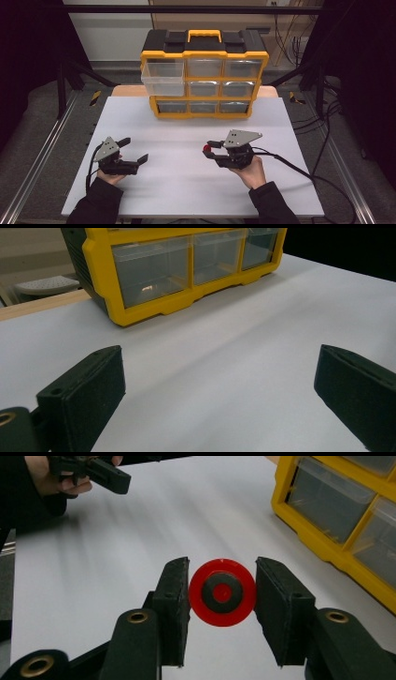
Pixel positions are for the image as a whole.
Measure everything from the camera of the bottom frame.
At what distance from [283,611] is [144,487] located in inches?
16.48

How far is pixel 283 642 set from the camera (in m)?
0.076

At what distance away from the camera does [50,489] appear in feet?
1.035

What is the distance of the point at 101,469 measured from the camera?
0.233 metres

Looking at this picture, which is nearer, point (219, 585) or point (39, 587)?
point (219, 585)

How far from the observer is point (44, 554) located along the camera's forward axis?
0.315 m

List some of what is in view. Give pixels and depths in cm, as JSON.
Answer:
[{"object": "red disc", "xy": [222, 592], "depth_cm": 9.2}]

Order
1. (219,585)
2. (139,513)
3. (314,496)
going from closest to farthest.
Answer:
(219,585) < (314,496) < (139,513)

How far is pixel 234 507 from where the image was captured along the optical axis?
1.342 feet

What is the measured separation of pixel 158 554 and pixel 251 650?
0.545ft

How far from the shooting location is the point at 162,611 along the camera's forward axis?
0.245 feet

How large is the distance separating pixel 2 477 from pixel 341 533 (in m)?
0.401

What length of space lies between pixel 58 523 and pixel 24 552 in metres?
0.066

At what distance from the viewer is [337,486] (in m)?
0.279

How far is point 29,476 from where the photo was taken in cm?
27.1

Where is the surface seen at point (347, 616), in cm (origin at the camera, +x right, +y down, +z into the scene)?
(4.2, 1.4, 6.8)

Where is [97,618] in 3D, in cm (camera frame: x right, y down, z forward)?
(-10.4, 5.2, 25.7)

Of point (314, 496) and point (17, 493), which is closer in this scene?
point (17, 493)
